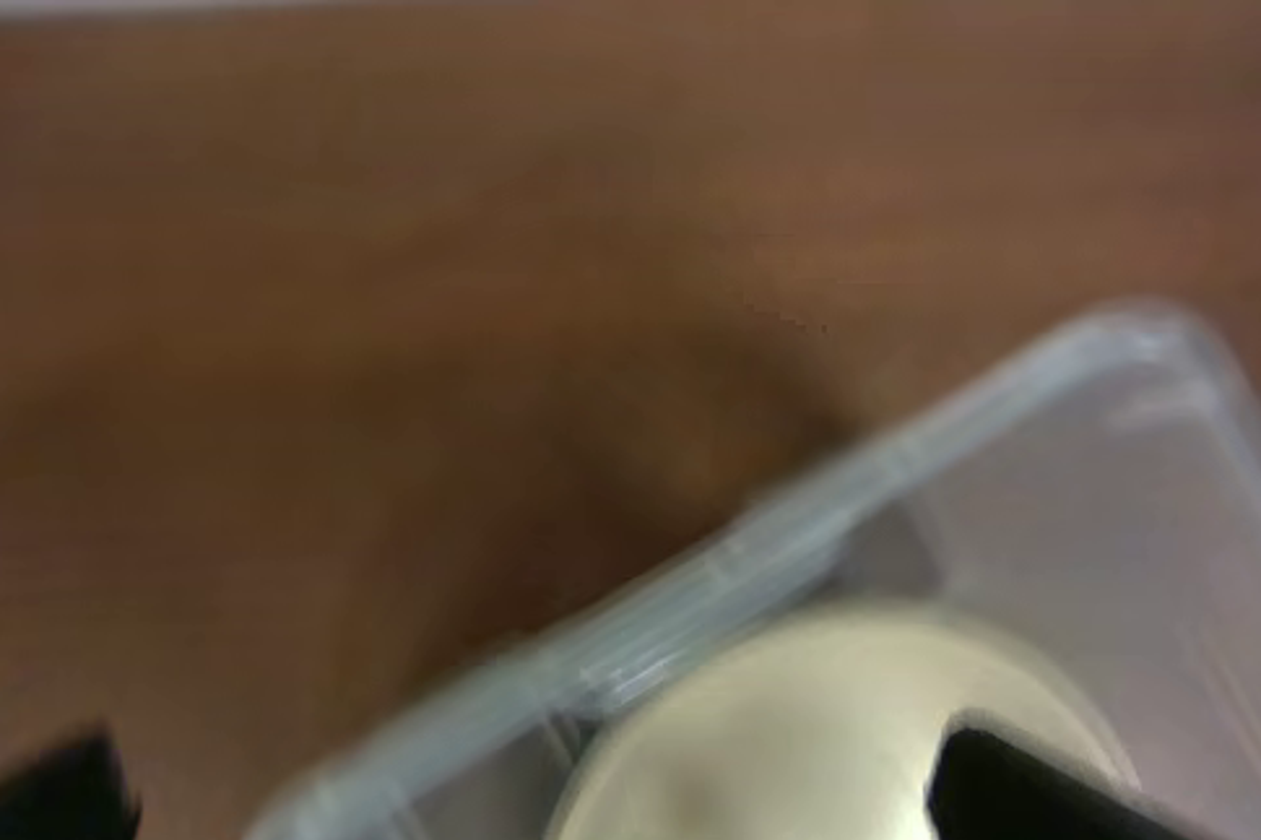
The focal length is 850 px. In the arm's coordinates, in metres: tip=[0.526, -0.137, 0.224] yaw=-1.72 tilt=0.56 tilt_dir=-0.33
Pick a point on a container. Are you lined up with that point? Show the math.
Container: at (1077, 505)
Going straight down, the gripper lands at: (467, 616)
Gap right in the picture ≈ 0.259 m
Gap up in the picture ≈ 0.047 m
Picture right, in the arm's axes = (cos(yaw), sin(yaw)) = (cos(-1.72), sin(-1.72)) = (-0.149, -0.989)
Picture up, in the arm's axes = (-sin(yaw), cos(yaw)) = (0.989, -0.149)
Move = gap right × picture right + gap up × picture up = 0.259 × (-0.149, -0.989) + 0.047 × (0.989, -0.149) = (0.008, -0.263) m
Target = tip + move = (0.526, -0.137) + (0.008, -0.263) = (0.534, -0.400) m
Distance to move = √(0.008² + (-0.263)²) = 0.263 m
Lined up (within 0.02 m)? 0.263 ≥ 0.02, so no
